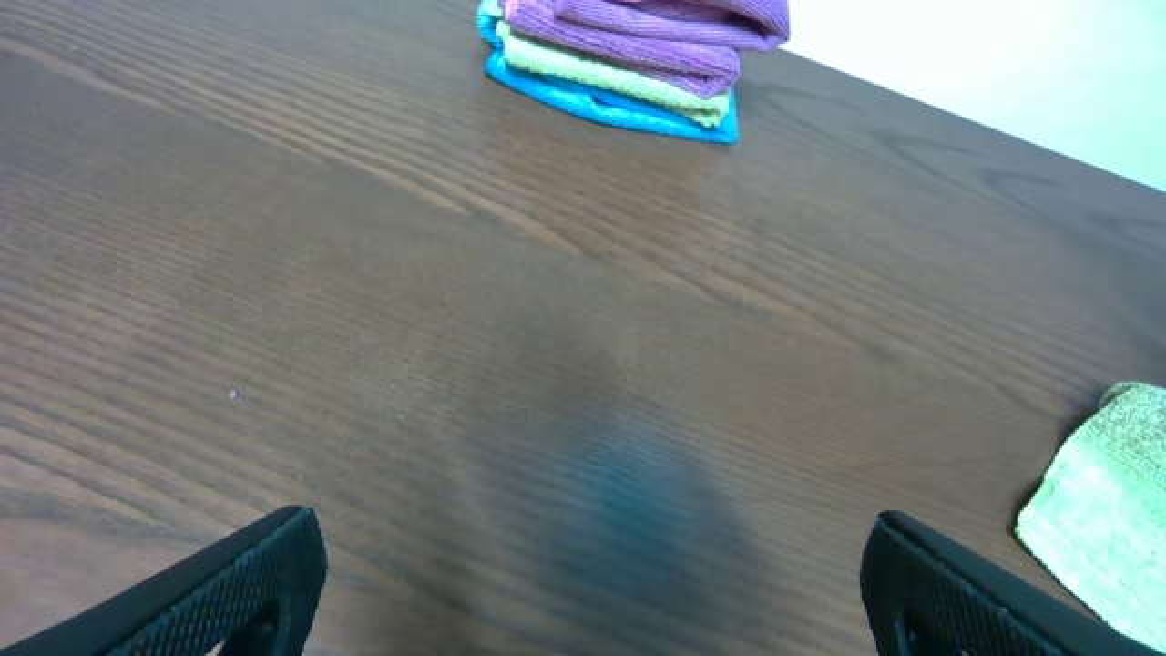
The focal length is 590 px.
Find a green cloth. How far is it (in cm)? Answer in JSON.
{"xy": [532, 55], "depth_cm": 35.7}
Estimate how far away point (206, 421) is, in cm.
20.7
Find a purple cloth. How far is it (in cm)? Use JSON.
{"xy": [678, 39], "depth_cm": 35.2}
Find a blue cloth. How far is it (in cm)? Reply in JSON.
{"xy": [602, 106], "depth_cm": 37.8}
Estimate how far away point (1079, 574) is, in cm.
25.7
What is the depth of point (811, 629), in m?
0.214
